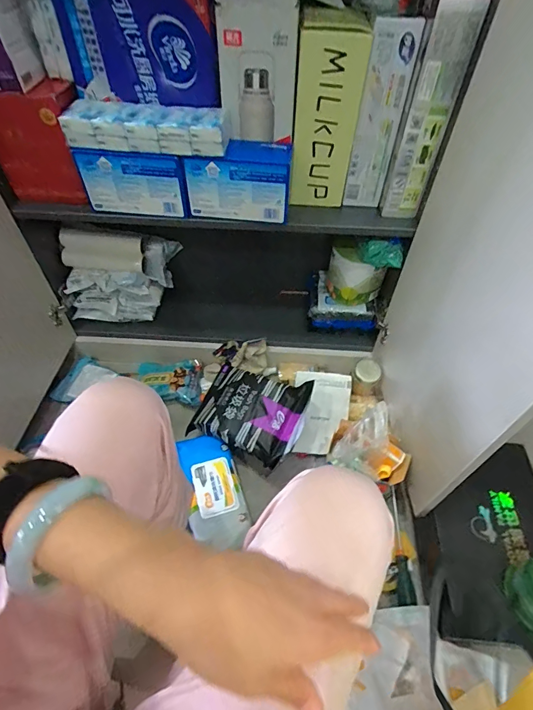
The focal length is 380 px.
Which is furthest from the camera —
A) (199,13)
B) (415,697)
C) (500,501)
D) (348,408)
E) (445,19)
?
(348,408)

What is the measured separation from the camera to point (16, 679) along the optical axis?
331mm

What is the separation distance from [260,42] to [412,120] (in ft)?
0.86

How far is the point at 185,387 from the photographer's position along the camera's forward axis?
3.148 ft

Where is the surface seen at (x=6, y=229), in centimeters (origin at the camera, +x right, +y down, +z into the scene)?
(-46.8, -22.6, 69.3)

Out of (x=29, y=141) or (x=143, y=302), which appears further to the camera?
(x=143, y=302)

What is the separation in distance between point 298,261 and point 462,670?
89.8 cm

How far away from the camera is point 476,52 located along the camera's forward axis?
1.783 feet

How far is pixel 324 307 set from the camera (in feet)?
3.08

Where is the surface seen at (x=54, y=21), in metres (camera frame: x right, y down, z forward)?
(-0.294, -0.463, 0.534)

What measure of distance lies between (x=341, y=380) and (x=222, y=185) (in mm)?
483

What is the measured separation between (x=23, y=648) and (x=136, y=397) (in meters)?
0.23

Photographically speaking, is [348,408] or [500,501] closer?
[500,501]

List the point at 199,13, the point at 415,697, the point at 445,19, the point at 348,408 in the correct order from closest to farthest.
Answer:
the point at 445,19
the point at 415,697
the point at 199,13
the point at 348,408

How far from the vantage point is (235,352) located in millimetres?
969

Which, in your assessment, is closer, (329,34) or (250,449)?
(329,34)

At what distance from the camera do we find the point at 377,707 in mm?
574

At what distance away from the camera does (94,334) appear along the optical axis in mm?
977

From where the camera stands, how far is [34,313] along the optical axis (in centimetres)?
82.0

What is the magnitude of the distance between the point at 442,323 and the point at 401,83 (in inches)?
17.31

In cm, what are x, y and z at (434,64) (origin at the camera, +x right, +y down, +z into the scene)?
(24.8, -42.8, 56.7)

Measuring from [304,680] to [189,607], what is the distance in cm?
8.8

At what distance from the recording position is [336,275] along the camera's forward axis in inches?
35.01
